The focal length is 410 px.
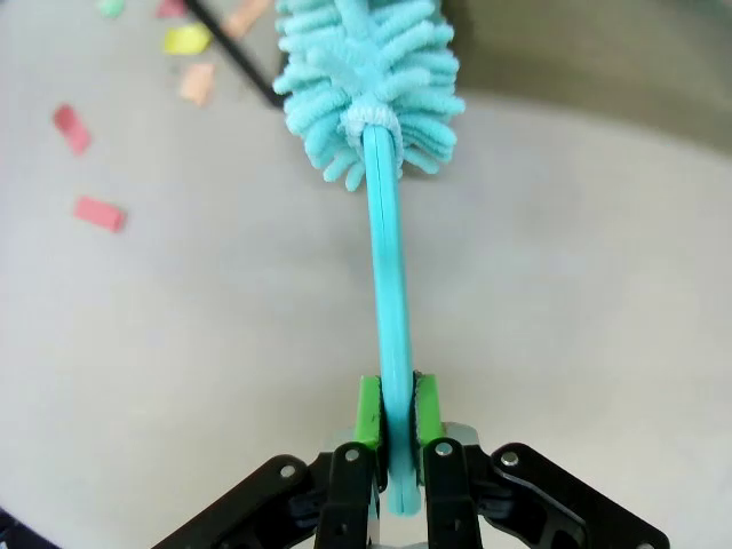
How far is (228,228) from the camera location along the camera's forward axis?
0.236m

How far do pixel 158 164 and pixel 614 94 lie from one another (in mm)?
297

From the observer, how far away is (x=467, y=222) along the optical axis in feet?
0.732

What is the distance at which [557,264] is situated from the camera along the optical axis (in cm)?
21.9

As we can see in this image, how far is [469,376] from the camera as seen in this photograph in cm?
22.4

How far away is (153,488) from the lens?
0.246 metres

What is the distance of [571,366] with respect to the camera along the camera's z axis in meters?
0.218

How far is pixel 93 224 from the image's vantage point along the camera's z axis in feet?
0.804

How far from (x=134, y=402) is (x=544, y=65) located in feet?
1.137

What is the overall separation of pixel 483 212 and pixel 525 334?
72mm

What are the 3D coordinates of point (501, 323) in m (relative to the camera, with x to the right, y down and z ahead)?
(0.072, 0.023, 0.222)

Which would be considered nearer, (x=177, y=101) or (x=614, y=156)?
(x=614, y=156)

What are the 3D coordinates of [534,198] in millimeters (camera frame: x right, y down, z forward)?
(92, -47, 219)

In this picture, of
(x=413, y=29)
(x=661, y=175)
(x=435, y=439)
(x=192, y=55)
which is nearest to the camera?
(x=435, y=439)

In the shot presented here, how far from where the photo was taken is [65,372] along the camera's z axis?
251 mm

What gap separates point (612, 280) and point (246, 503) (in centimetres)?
22.0

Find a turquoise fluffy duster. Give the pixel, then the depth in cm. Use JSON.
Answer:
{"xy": [368, 80], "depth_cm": 13.4}

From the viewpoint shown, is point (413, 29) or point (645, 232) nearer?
point (413, 29)
